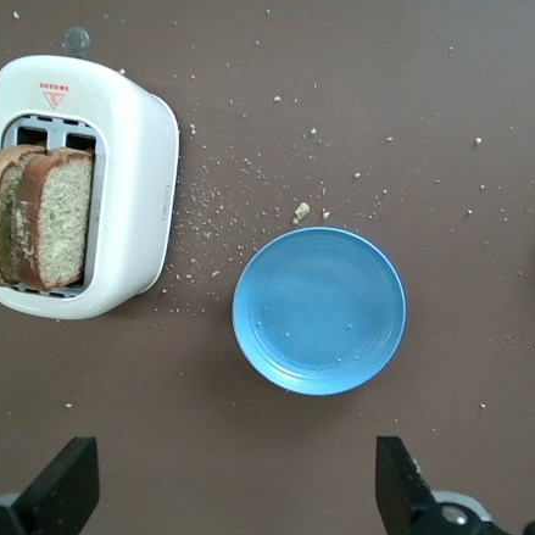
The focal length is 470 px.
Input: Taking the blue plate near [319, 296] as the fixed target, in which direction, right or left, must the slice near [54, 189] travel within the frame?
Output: right
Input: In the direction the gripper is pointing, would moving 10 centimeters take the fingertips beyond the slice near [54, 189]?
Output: Nope.
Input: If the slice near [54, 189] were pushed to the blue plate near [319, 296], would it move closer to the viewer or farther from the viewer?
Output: farther
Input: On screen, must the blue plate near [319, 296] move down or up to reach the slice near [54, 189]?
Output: up
